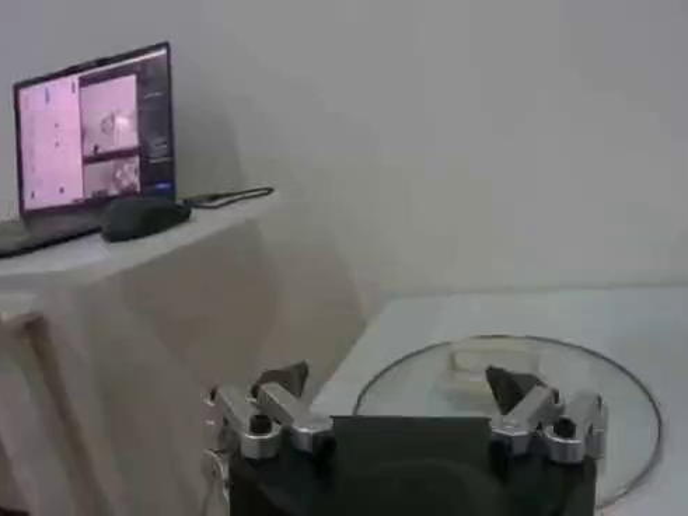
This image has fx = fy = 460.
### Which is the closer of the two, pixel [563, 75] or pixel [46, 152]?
pixel [563, 75]

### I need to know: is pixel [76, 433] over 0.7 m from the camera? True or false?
true

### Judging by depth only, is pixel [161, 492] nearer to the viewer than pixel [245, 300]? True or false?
false

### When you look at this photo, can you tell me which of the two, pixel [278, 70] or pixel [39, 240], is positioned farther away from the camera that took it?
pixel [278, 70]

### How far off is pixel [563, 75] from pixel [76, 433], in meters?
approx. 1.498 m

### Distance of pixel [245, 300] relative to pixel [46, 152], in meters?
approx. 0.436 m

